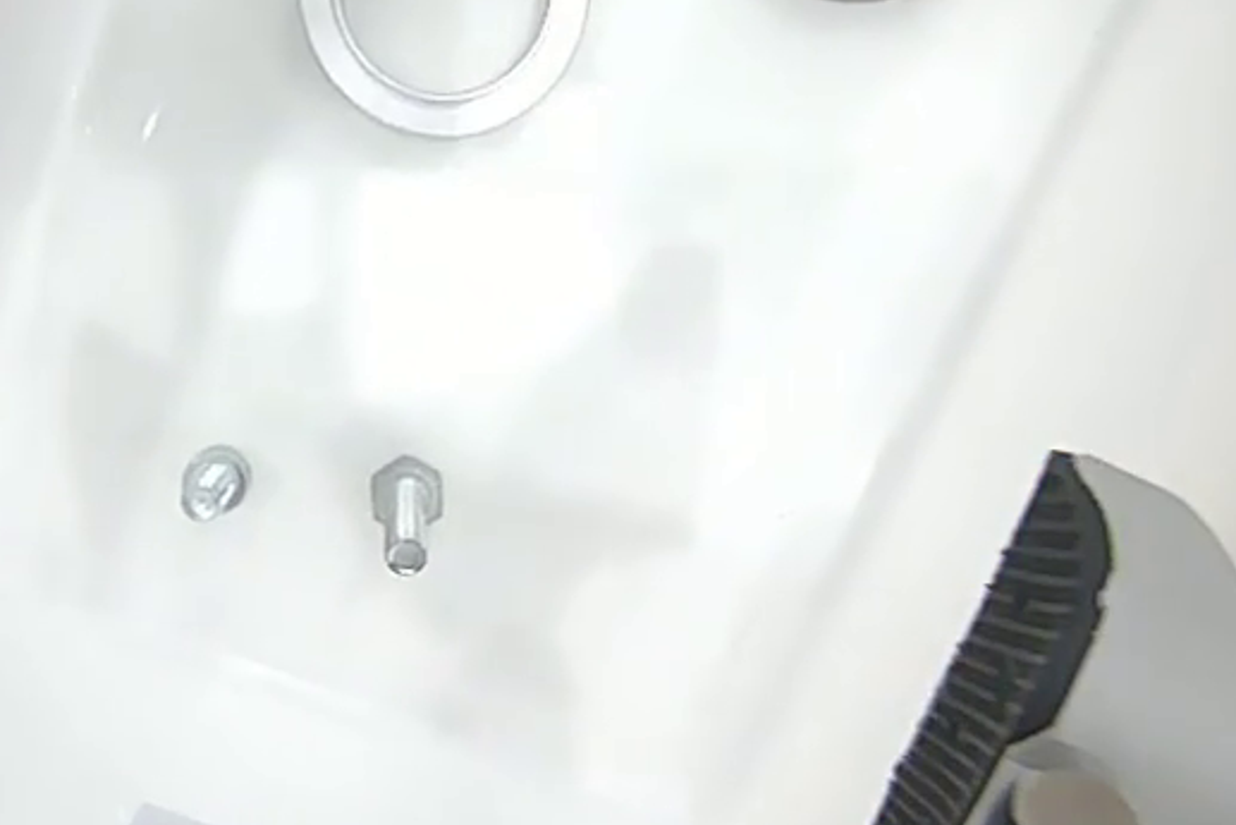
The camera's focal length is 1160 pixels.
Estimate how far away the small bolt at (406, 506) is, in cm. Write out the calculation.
Physical span ≈ 2.3 cm
Opposite edges: (406, 455), (406, 575)
Span in the image = 575 - 455 = 120 px
Depth = focal length × physical span / span in the image = 1160 × 2.3 / 120 = 22.2 cm
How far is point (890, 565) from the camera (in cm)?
24.4
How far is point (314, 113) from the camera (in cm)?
21.0
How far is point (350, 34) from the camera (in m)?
0.196
